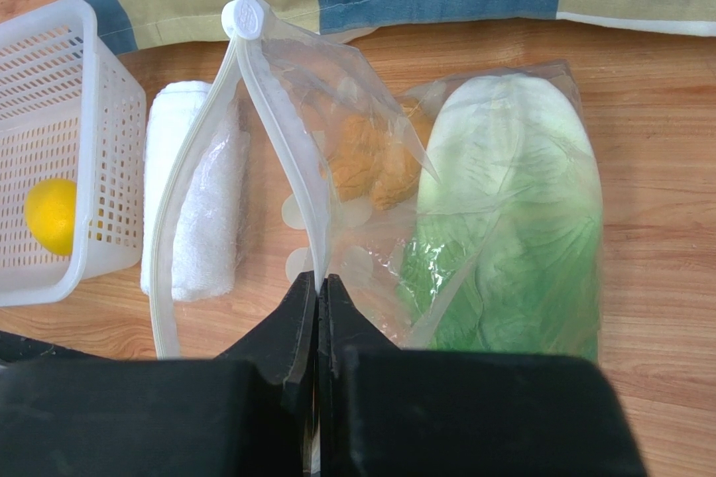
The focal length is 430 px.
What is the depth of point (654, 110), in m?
0.282
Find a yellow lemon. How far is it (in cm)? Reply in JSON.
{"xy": [49, 201], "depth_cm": 40.4}
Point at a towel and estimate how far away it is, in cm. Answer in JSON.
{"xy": [208, 222], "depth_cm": 34.4}
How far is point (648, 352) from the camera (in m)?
0.267
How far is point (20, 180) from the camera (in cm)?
52.5
